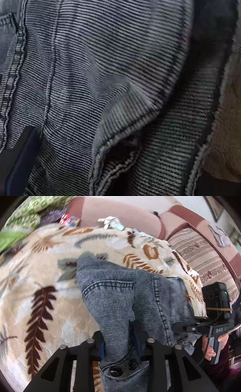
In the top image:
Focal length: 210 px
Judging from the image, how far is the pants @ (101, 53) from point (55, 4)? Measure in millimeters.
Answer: ~45 millimeters
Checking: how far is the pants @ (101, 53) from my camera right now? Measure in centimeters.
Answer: ~8.5 centimeters
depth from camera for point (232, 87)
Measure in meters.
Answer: ~0.108 meters
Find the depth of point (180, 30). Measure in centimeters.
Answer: ~6.5 centimeters
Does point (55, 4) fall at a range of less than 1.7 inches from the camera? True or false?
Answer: False
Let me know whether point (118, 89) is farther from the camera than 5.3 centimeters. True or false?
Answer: True
